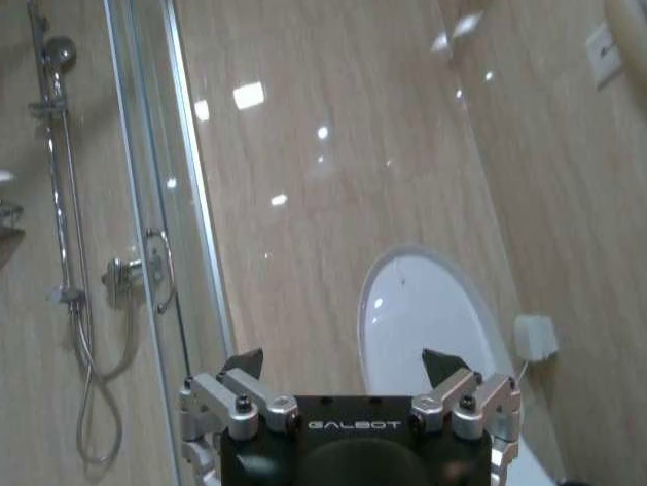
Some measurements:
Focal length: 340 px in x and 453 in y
[INFO] additional distance the spot at pixel (4, 194) beyond the spot at pixel (597, 307): 291 millimeters
[INFO] 3D dist the spot at pixel (351, 224) to the spot at pixel (515, 133): 608 millimeters
[INFO] the spot at pixel (351, 224) z-depth: 1271 millimeters
[INFO] the spot at pixel (51, 324) camera range: 1156 millimeters
[INFO] depth of the spot at pixel (569, 387): 1060 millimeters
